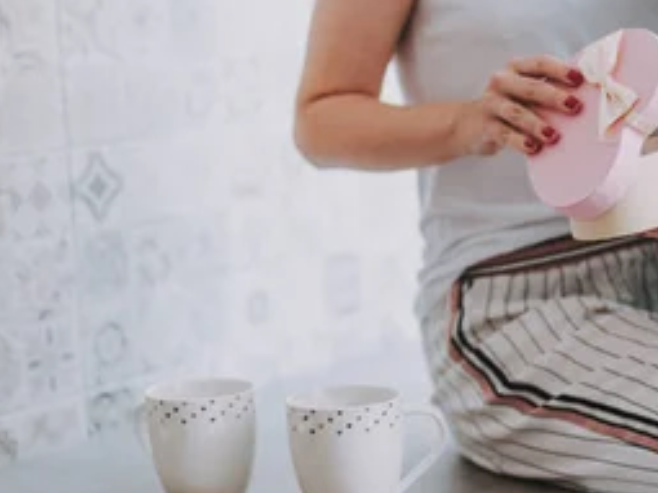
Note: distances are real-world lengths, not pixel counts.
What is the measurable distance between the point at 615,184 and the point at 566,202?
0.12 ft

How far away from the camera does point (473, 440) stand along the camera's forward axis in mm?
1525

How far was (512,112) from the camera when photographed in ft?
4.41

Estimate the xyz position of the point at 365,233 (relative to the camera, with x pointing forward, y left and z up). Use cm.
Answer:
(207, -4, 1)

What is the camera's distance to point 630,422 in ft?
4.52

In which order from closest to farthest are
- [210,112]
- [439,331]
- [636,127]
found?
1. [636,127]
2. [439,331]
3. [210,112]

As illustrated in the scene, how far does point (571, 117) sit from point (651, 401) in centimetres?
22

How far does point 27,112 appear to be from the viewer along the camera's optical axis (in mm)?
1667

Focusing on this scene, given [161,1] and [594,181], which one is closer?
[594,181]

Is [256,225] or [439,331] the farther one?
[256,225]

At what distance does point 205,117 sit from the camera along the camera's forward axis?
1852 millimetres

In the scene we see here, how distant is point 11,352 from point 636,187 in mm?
620

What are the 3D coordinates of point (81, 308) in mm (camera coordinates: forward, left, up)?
(1733, 221, -56)

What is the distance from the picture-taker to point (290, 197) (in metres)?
1.96

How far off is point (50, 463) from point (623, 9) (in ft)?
2.05

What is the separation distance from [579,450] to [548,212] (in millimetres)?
219

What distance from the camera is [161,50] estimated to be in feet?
5.88

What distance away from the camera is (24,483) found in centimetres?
160

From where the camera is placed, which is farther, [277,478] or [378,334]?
[378,334]

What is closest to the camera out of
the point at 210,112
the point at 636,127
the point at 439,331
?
the point at 636,127

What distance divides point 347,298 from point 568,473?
0.64 m

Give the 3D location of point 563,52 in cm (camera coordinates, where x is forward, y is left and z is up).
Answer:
(153, -19, 16)

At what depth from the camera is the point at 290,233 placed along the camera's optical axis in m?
1.97
